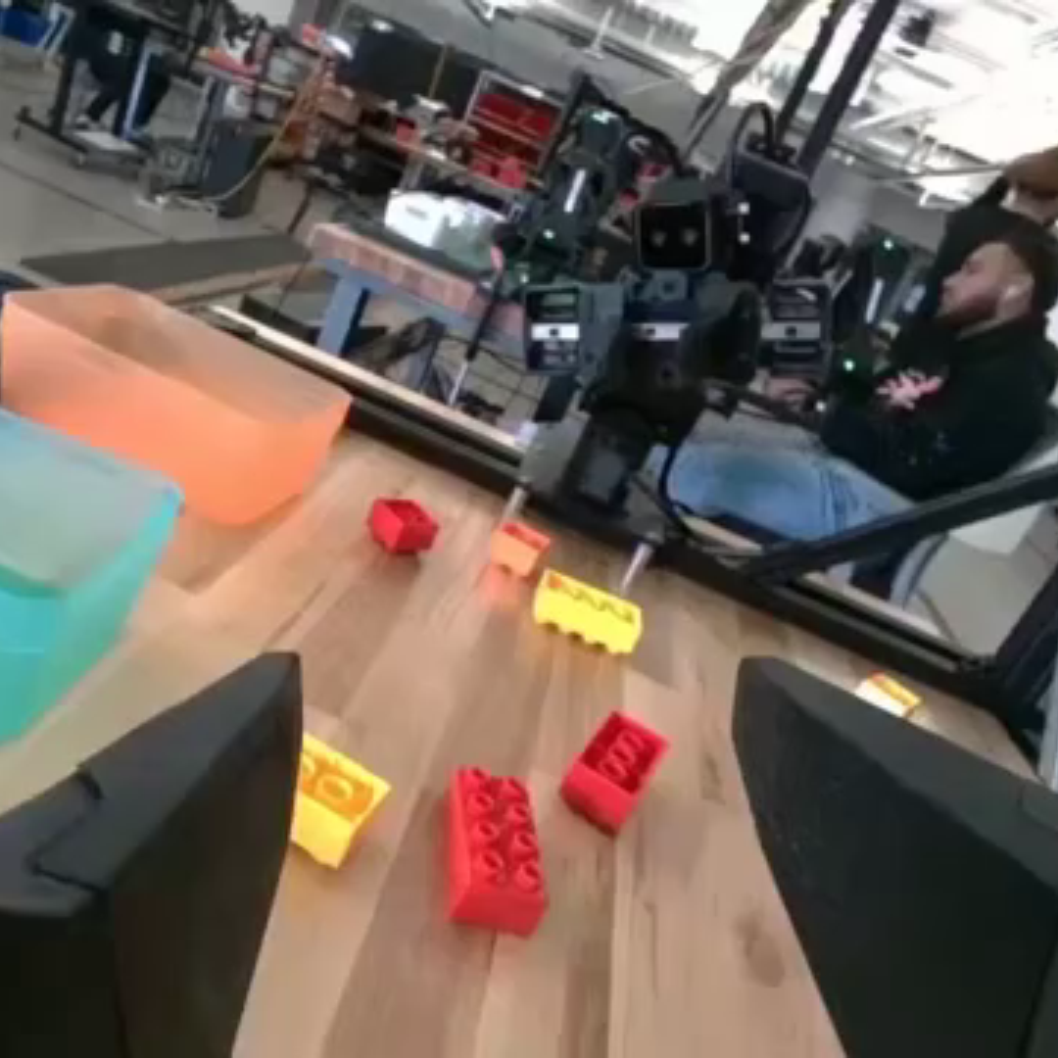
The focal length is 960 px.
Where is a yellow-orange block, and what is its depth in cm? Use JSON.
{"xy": [577, 606], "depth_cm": 57.9}
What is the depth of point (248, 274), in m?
4.572
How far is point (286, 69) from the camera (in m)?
4.710
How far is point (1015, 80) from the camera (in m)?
3.992
